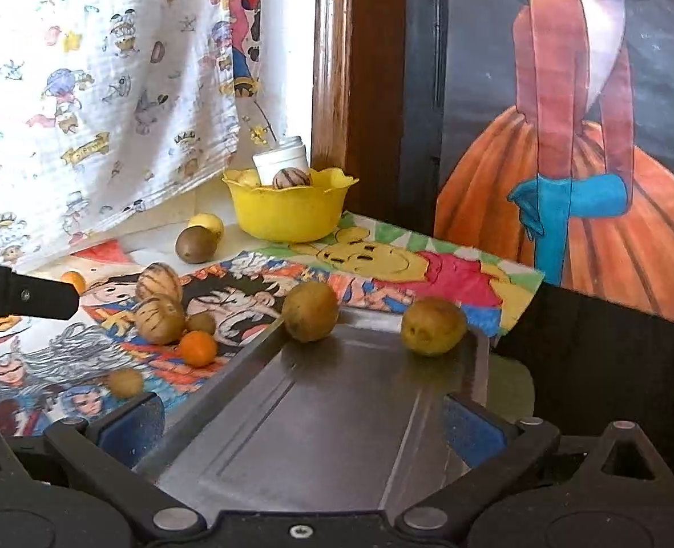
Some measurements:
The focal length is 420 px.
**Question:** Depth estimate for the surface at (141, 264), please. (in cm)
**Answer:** 56.8 cm

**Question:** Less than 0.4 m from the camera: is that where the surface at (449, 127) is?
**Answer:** No

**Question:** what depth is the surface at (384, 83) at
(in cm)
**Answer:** 82.2 cm

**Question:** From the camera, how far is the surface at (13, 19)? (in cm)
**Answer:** 32.6 cm

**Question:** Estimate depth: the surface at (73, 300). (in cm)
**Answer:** 18.1 cm

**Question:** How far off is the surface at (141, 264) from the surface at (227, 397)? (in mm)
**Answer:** 344 mm

